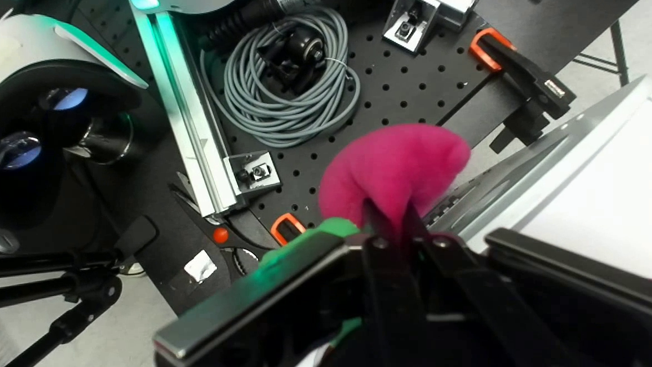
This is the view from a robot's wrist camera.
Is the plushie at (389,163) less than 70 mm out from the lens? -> No.
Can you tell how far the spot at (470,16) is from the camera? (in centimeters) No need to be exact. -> 41 cm.
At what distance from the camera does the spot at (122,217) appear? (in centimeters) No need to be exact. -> 47 cm.
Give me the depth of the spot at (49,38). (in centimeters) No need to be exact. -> 32 cm.
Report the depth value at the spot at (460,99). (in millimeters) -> 400 mm.
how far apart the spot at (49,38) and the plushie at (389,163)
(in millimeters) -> 313 mm.
